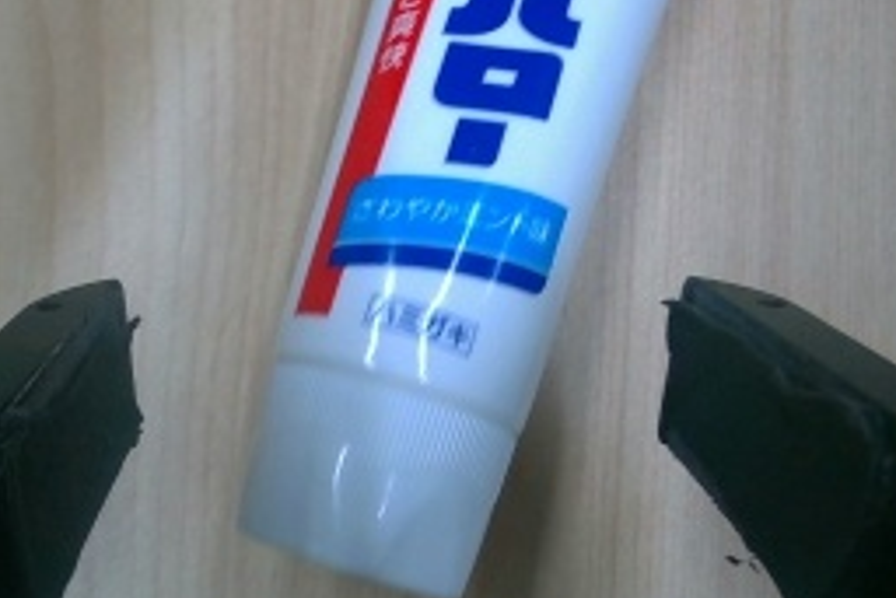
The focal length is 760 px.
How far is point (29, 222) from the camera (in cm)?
14.9
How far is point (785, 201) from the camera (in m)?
0.137
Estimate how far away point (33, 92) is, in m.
0.152
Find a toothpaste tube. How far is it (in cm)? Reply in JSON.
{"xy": [428, 246], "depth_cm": 10.4}
